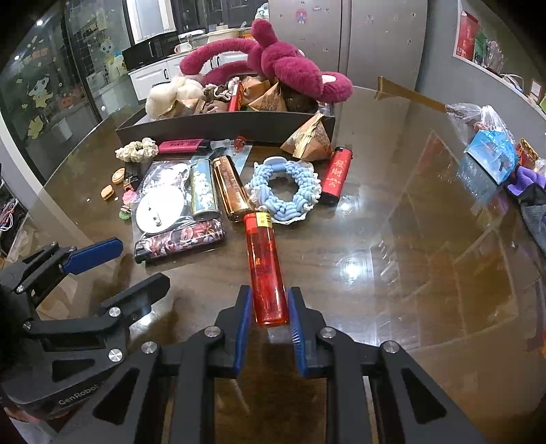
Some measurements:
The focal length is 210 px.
how far between the gold lighter @ x=232, y=191 and the blue braided scrunchie @ x=283, y=211 Answer: 1.9 inches
how far between the red lighter @ x=336, y=173 and the dark tray @ x=264, y=127 Answer: 3.8 inches
How wide should I open the fingers to get around the blue braided scrunchie? Answer: 2.3 inches
From this vantage point, how far off is the gold lighter @ x=232, y=191? Answer: 6.8 inches
